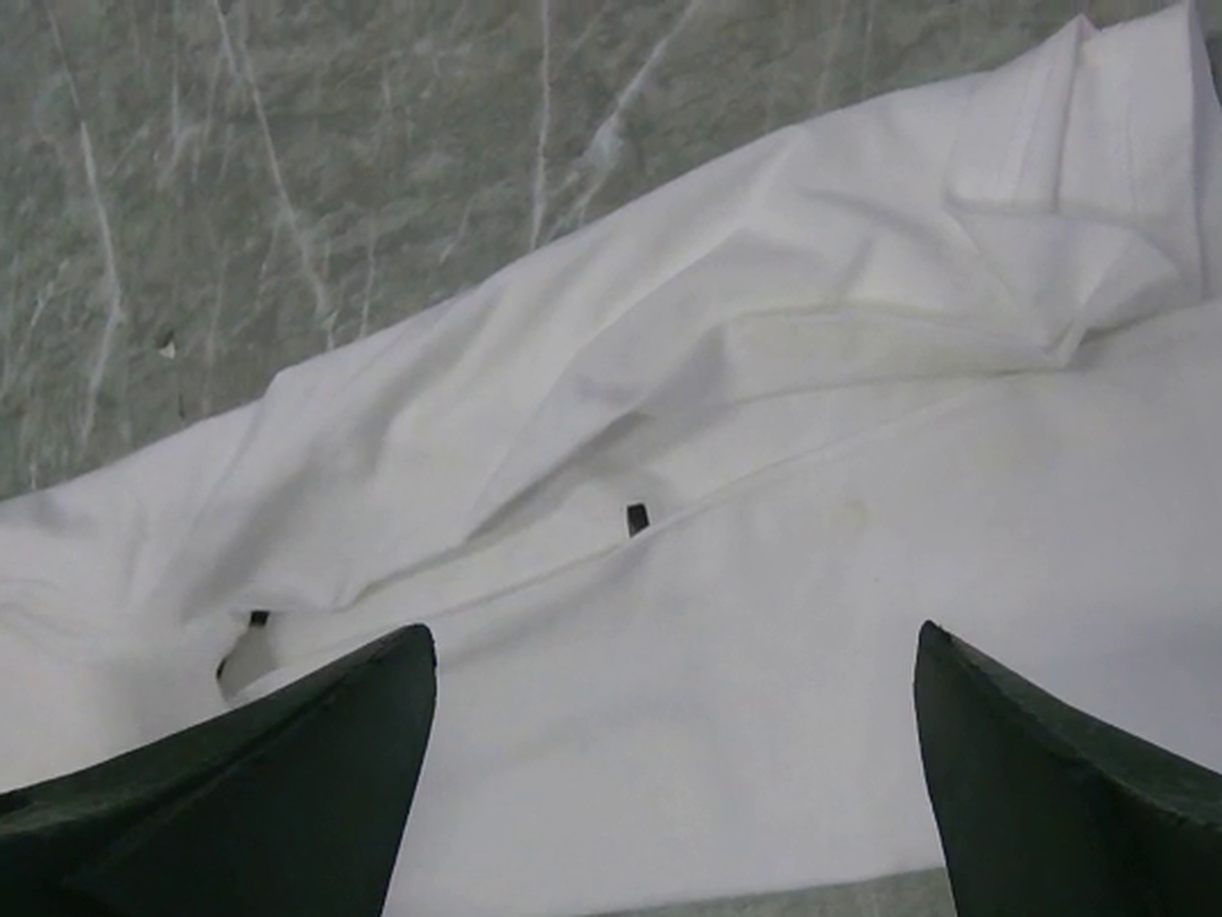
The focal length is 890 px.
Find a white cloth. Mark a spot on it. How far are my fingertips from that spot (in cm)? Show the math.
Where the fingertips would meet: pixel (669, 649), depth ≈ 14.9 cm
White cloth: pixel (947, 356), depth ≈ 27.6 cm
Ahead = object depth − fingertip depth = 27.6 − 14.9 = 12.7 cm
Right of the fingertips ≈ 8.2 cm
Down from the fingertips ≈ -7.5 cm
Straight-line distance = √(ahead² + right² + down²) = √(12.7² + 8.2² + (-7.5)²) = 16.9 cm
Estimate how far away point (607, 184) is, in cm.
32.0
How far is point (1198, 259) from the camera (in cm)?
25.0
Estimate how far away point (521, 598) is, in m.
0.334
